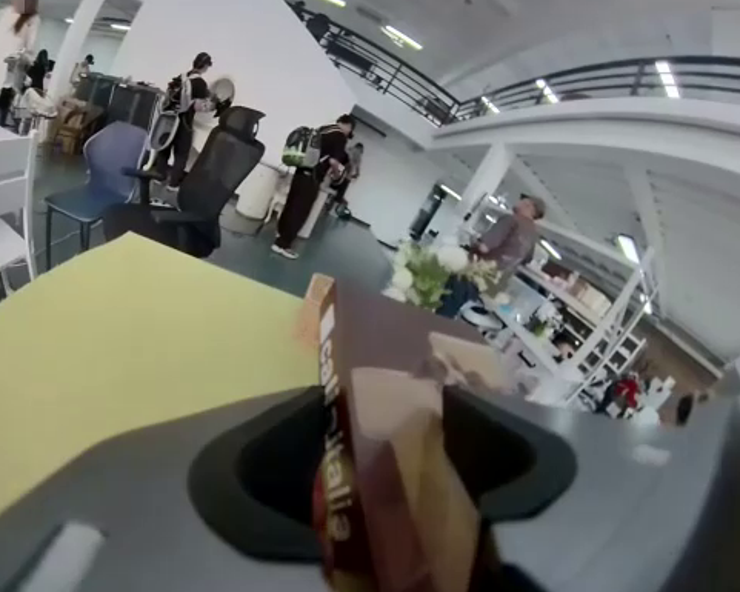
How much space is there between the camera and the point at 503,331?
2020mm

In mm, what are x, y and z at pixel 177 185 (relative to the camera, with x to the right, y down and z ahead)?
(-2364, -1286, 2168)

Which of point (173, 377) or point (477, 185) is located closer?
point (173, 377)

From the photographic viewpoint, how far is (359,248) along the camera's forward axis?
4021mm

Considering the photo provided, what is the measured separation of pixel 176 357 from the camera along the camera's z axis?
28.9 centimetres

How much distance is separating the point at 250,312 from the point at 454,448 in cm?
46.6

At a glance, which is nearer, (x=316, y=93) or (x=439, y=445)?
(x=439, y=445)

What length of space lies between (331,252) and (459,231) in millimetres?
1724

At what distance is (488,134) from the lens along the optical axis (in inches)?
99.27

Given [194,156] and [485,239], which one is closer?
[485,239]

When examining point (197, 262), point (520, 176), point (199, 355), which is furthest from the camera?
point (520, 176)

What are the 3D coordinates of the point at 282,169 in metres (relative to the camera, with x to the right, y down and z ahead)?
(-1.096, -1.532, 2.507)

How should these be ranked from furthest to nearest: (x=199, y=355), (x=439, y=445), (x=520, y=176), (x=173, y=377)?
(x=520, y=176), (x=199, y=355), (x=173, y=377), (x=439, y=445)

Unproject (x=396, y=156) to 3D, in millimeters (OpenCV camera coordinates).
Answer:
(593, -3249, 4775)

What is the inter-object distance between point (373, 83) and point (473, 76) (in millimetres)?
2773

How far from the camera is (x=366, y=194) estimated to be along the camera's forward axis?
5179 mm

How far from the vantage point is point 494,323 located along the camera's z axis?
207.7 centimetres

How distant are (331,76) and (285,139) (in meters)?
1.042

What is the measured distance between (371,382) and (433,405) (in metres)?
0.034

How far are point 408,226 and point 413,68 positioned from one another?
374.0cm

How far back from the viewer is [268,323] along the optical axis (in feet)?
1.500

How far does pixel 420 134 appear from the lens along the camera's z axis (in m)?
4.029

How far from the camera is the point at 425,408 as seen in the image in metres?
0.105
